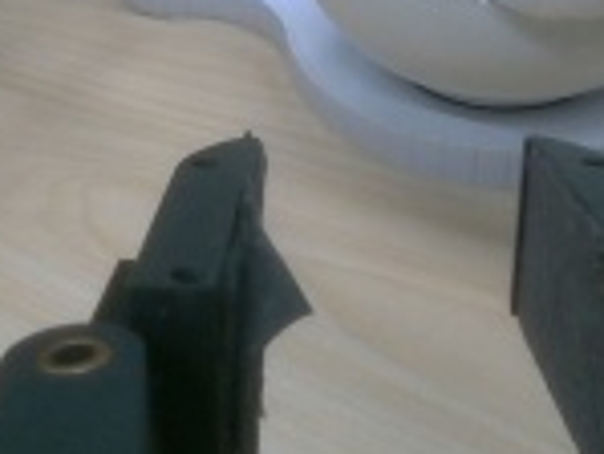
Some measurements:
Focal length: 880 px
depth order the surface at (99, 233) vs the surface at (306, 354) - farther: the surface at (99, 233)
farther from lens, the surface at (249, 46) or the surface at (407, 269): the surface at (249, 46)
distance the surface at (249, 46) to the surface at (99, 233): 11 cm
